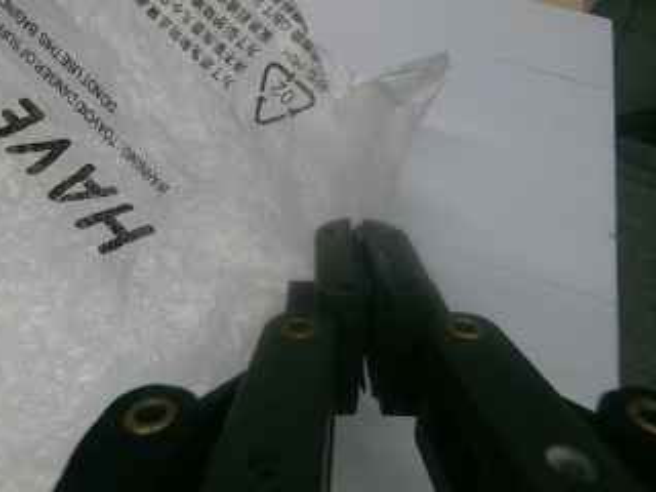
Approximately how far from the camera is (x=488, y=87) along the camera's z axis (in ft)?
0.632

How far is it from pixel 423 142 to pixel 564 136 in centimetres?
6.2

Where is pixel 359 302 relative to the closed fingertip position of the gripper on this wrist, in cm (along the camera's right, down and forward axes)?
(-0.1, 0.2, -3.1)

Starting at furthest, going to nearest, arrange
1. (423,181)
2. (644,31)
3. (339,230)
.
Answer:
(644,31) > (423,181) > (339,230)

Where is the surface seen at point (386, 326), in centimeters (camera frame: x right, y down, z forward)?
(1.0, 1.5, 8.0)

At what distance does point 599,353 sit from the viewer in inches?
5.54

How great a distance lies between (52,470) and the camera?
110 millimetres

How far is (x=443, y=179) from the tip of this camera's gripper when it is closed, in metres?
0.072

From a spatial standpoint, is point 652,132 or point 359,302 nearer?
point 359,302

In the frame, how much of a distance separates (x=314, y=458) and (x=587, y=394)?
0.387 feet

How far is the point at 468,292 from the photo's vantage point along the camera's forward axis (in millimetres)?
144

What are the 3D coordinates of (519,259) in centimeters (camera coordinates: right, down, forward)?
(6.5, 0.5, 15.3)

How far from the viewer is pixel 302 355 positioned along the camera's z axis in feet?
0.219

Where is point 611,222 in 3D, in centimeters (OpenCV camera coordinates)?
(10.5, -0.9, 16.6)

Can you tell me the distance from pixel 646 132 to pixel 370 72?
1.184m

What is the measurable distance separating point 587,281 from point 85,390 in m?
0.161

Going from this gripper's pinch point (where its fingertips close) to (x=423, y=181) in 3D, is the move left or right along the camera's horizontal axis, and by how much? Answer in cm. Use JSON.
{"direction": "right", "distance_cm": 2.8}

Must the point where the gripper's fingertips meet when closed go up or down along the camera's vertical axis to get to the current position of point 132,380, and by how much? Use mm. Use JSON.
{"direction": "down", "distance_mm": 28}

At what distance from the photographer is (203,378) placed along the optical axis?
11.2 centimetres

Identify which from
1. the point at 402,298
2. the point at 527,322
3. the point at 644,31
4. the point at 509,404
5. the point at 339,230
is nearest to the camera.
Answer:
the point at 509,404

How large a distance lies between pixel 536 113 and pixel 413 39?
6.3cm

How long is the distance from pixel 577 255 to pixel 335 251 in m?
0.105

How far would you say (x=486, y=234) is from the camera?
156 millimetres

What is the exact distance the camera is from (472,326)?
0.074 m

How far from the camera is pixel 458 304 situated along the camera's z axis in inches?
5.57

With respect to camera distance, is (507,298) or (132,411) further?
(507,298)

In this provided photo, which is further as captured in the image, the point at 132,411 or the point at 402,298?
the point at 402,298
